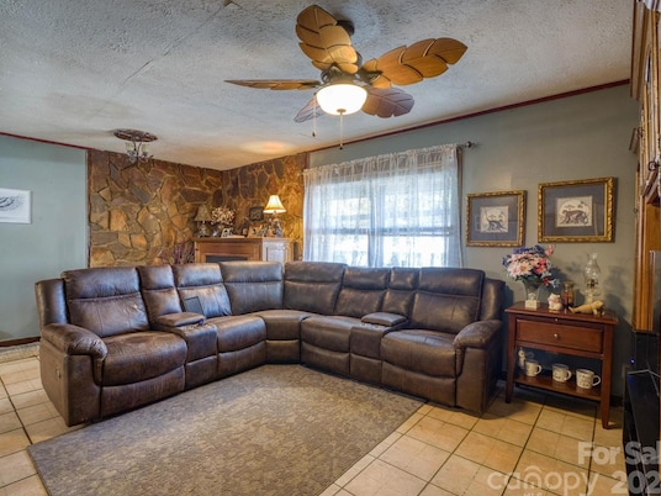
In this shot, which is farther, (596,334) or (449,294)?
(449,294)

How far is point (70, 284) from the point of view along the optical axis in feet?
9.29

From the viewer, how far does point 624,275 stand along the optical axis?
9.47 feet

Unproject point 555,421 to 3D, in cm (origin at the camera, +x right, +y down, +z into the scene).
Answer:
(158, 123, 256)

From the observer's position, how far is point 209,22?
1.99 m

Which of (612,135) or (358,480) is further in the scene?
(612,135)

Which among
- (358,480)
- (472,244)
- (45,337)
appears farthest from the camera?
(472,244)

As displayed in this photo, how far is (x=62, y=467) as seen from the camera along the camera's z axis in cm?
186

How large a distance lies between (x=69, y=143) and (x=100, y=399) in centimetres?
359

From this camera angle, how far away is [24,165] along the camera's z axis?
4032 millimetres

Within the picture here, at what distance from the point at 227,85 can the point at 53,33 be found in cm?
113

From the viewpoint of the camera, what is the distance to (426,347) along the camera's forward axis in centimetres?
277

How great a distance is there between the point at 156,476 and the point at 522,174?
361 centimetres

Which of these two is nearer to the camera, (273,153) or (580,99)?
(580,99)

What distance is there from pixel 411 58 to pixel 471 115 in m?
2.01

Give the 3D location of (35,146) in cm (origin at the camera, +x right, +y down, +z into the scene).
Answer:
(-364, -125, 412)

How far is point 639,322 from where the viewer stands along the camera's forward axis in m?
2.18

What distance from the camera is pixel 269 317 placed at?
11.9 ft

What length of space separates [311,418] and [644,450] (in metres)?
1.79

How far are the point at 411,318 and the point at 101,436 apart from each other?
2643 millimetres

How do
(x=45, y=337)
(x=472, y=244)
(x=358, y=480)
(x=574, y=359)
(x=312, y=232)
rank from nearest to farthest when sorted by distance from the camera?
(x=358, y=480) < (x=45, y=337) < (x=574, y=359) < (x=472, y=244) < (x=312, y=232)

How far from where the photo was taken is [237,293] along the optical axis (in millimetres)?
3946

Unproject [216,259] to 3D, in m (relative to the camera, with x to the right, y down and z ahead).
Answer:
(-1.86, 0.19, 5.59)
